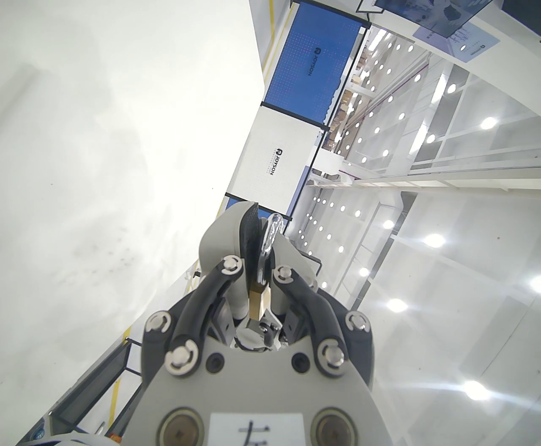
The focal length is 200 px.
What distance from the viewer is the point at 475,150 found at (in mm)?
3510

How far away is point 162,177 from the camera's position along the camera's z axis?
0.872 ft

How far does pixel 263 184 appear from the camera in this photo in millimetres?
3079

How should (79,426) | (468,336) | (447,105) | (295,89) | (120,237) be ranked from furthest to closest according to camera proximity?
(447,105)
(468,336)
(295,89)
(79,426)
(120,237)

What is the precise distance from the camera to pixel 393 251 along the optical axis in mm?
5028

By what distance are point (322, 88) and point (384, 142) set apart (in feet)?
12.151

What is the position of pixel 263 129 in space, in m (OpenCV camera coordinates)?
(0.007, -1.349, 2.898)

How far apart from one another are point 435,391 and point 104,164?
20.753 ft

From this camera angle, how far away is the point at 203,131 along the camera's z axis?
32.1 centimetres

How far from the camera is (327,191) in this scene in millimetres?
7068

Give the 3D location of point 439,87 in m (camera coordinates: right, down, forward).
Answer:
(3.877, -2.983, 4.094)

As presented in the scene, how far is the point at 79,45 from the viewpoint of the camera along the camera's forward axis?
10.9 cm

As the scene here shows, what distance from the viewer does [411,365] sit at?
14.022 ft

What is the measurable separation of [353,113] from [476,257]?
4924 millimetres

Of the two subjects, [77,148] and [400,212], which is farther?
[400,212]

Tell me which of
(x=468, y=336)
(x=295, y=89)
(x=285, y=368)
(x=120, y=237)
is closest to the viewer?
(x=285, y=368)

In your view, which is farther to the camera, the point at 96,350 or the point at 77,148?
the point at 96,350

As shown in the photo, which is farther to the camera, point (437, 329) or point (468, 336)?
point (437, 329)

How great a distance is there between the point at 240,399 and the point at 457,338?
585.3cm

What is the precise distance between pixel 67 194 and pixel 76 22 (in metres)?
0.113

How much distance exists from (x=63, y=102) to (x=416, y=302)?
235.16 inches

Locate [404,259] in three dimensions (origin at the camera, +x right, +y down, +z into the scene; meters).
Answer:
(3.424, 0.900, 4.772)

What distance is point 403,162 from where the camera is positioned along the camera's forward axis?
4703mm
